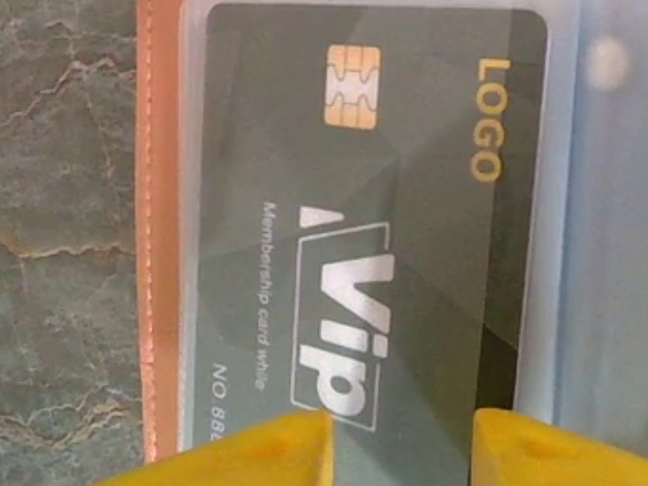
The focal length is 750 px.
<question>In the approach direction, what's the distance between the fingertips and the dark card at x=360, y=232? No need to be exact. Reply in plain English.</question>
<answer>The gripper's remaining advance to be level with the dark card at x=360, y=232 is 2 centimetres.</answer>
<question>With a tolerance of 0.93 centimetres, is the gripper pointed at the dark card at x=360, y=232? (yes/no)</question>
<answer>no</answer>
